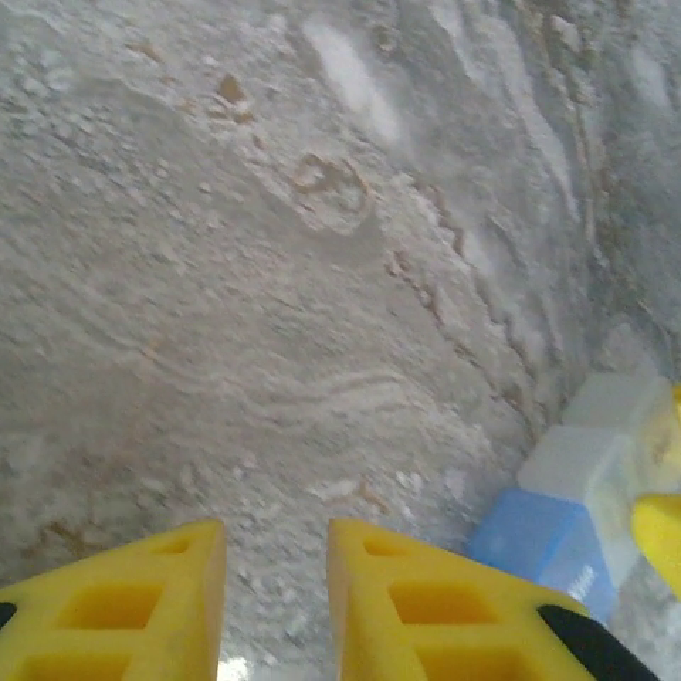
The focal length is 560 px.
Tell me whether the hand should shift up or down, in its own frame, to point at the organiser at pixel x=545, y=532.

down

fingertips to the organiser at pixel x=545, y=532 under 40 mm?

no

